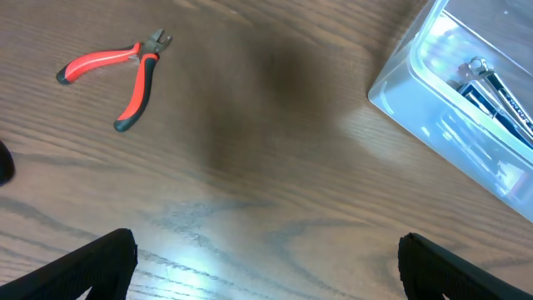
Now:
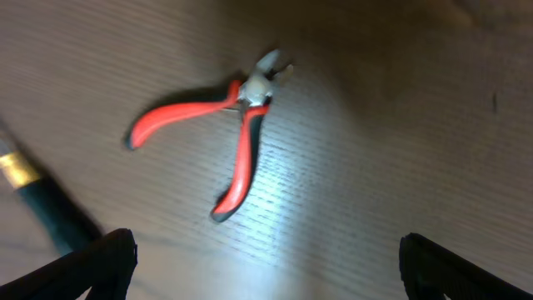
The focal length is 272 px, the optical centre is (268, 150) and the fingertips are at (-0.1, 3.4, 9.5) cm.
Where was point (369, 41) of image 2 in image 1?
[208, 30]
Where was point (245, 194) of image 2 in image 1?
[142, 109]
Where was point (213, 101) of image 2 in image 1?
[123, 52]
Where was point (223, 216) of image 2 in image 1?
[124, 124]
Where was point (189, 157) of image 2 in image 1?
[103, 92]
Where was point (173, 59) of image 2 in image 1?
[101, 36]
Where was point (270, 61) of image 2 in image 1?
[158, 34]
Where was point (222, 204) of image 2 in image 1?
[123, 113]
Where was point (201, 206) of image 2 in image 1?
[108, 127]
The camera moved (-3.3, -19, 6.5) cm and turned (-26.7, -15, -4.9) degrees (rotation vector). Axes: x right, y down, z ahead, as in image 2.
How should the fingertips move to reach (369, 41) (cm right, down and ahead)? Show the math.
Same point in image 1: (208, 30)
Lens distortion: small
Corrected for the turn = (208, 30) rotated by (26.7, 15, 4.9) degrees = (293, -178)
Disparity in y = -178 − 41 = -219 px
Pixels from centre = -178 − 150 = -328 px
Depth = (focal length × move down − pixels from centre × move ahead) ÷ disparity = (272 × (-19) − (-328) × 6.5) ÷ (-219) = (-5168 − (-2132)) ÷ (-219) = -3036 ÷ (-219) = 13.9 cm
Right of the camera = (x − centre x) × depth ÷ focal length = (369 − 268) × 13.9 ÷ 272 = 5.2 cm
Down from the camera = (y − centre y) × depth ÷ focal length = (41 − 150) × 13.9 ÷ 272 = -5.6 cm
From the fingertips = (right, down, depth) − fingertips = (5.2, -5.6, 13.9) − (-0.1, 3.4, 9.5) = (5.3, -9.0, 4.4) cm
Would the fingertips close on that exact spot? no
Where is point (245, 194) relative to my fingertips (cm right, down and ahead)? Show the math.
Same point in image 1: (142, 109)
Lens distortion: small
Corrected for the turn = (142, 109) rotated by (26.7, 15, 4.9) degrees = (215, -41)
Disparity in y = -41 − 194 = -235 px
Pixels from centre = -41 − 150 = -191 px
Depth = (focal length × move down − pixels from centre × move ahead) ÷ disparity = (272 × (-19) − (-191) × 6.5) ÷ (-235) = (-5168 − (-1241.5)) ÷ (-235) = -3926.5 ÷ (-235) = 16.7 cm
Right of the camera = (x − centre x) × depth ÷ focal length = (245 − 268) × 16.7 ÷ 272 = -1.4 cm
Down from the camera = (y − centre y) × depth ÷ focal length = (194 − 150) × 16.7 ÷ 272 = 2.7 cm
From the fingertips = (right, down, depth) − fingertips = (-1.4, 2.7, 16.7) − (-0.1, 3.4, 9.5) = (-1.3, -0.7, 7.2) cm
Would the fingertips close on that exact spot? no
